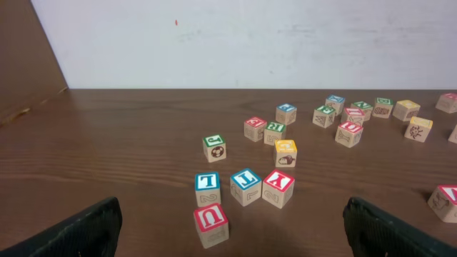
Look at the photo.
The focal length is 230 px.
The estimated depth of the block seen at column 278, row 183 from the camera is 0.287 m.
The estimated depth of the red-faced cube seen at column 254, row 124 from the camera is 0.404 m.
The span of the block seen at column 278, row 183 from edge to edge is 0.040 m.
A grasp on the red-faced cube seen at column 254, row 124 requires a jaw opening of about 0.035 m.
